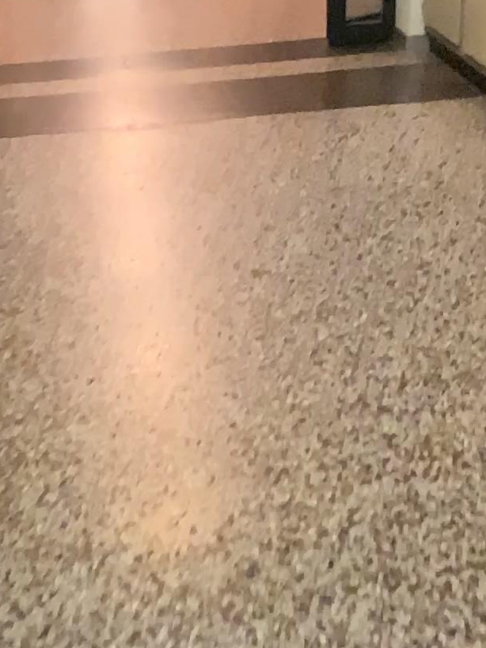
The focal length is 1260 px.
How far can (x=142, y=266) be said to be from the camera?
3.89 m

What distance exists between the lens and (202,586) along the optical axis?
7.62 ft

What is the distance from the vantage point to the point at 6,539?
8.16 ft

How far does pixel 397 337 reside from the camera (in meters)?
3.32

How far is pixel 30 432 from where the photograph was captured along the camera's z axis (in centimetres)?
291

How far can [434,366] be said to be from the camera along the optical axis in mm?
3144

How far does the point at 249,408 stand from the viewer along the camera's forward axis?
2.98 m

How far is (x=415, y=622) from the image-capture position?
220cm
